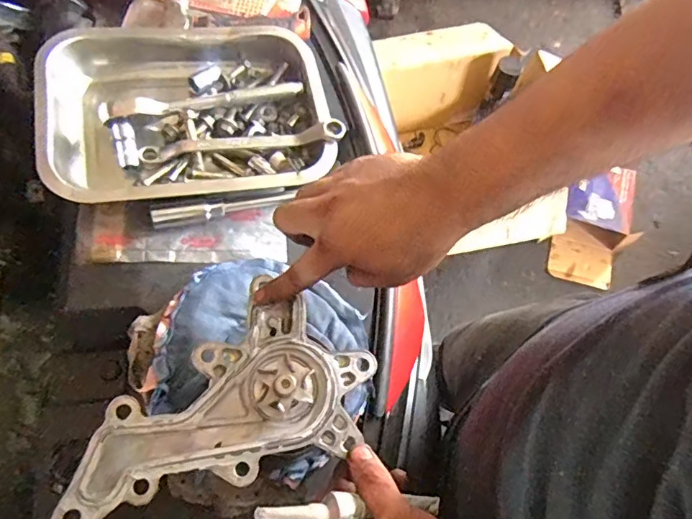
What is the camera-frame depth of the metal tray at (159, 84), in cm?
48.9
